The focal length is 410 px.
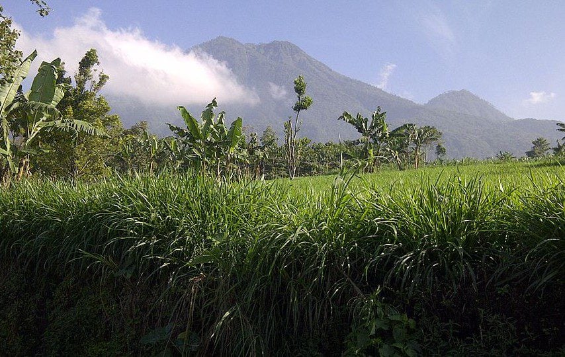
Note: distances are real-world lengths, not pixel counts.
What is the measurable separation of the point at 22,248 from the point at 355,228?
13.3 feet

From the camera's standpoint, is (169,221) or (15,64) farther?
(15,64)

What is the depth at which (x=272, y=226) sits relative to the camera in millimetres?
3436

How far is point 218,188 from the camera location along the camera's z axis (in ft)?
14.6

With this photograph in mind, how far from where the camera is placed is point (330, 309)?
9.71 ft

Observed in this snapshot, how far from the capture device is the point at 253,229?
3496mm

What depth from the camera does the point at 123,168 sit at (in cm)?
3547

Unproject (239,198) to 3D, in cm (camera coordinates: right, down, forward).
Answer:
(-44, 21, 427)

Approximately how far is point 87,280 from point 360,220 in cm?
295

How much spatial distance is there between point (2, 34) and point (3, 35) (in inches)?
6.0

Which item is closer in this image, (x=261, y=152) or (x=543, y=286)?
(x=543, y=286)

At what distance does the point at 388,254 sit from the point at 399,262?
0.13 metres

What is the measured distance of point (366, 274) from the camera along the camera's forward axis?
2746 mm

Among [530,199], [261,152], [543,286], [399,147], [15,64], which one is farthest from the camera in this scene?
[399,147]

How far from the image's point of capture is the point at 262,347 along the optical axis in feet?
9.49

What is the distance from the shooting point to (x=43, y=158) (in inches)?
755

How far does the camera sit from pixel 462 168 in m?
13.9

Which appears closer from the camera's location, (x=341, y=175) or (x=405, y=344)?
(x=405, y=344)

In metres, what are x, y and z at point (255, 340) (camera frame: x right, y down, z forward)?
(-0.19, 1.14, 2.88)

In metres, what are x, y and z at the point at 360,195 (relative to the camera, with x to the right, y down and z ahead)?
(0.69, 0.15, 3.63)

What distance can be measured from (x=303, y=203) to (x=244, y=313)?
1271mm

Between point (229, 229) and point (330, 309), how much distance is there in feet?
4.27

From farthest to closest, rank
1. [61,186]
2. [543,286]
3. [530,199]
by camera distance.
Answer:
[61,186]
[530,199]
[543,286]
